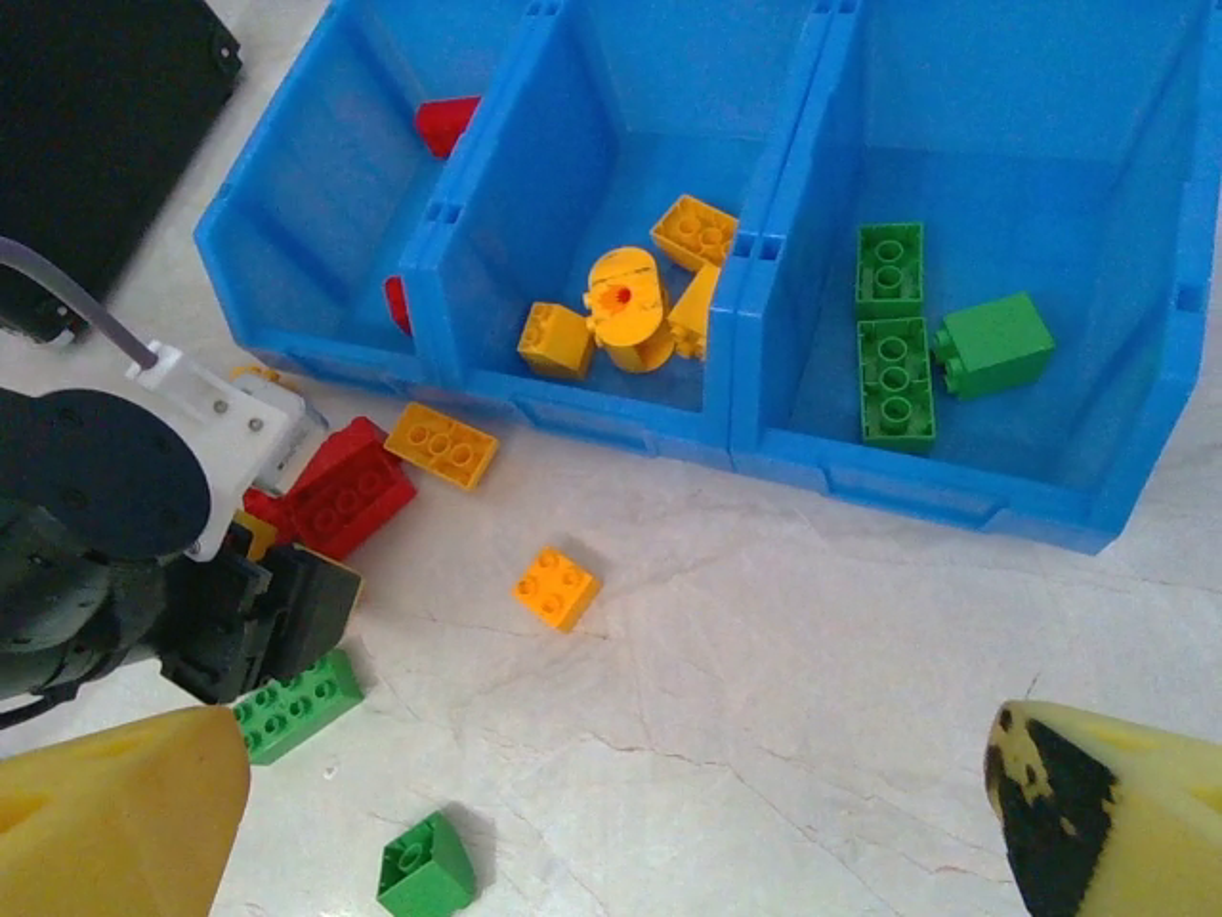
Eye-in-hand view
the orange brick how wide
Give it in cm. Reply in plain English. Answer: I'd say 3.5 cm.
